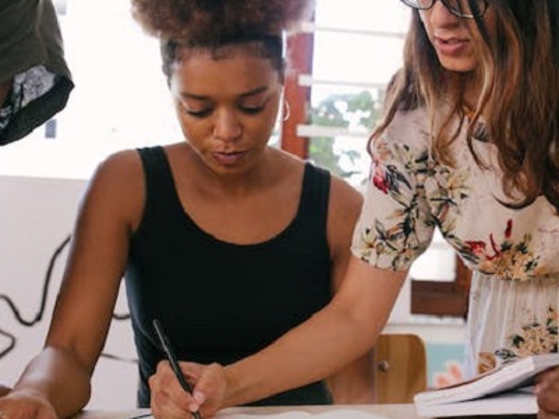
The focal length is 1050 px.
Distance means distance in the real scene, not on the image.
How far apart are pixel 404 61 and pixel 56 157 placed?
81.6 inches

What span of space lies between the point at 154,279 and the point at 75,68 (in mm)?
1909

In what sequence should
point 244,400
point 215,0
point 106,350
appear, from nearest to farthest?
point 244,400 < point 215,0 < point 106,350

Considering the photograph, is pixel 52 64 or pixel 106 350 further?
pixel 106 350

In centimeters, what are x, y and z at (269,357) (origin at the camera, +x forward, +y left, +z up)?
(133, 1, -19)

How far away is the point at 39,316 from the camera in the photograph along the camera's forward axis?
10.0ft

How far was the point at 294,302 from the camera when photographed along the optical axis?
160 cm

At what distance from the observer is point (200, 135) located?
1546 mm

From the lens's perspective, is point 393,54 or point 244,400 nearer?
point 244,400

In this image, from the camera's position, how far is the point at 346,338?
139 centimetres

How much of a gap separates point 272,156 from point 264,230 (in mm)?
146

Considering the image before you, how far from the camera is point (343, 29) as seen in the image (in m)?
3.56

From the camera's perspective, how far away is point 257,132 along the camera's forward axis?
1.57 meters

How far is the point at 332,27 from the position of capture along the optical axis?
3.56 meters

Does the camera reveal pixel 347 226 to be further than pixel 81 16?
No

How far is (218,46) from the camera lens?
154 cm

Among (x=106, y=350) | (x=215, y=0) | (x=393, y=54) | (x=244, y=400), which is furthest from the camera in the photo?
(x=393, y=54)

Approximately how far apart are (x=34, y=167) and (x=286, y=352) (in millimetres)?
2085

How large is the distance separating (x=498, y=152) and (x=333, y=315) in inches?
12.2

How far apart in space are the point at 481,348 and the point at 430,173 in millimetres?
283

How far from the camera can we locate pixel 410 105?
55.5 inches

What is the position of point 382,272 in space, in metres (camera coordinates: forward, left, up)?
(1.40, -0.14, -0.08)

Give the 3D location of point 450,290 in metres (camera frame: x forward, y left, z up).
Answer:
(3.55, -0.58, -0.28)
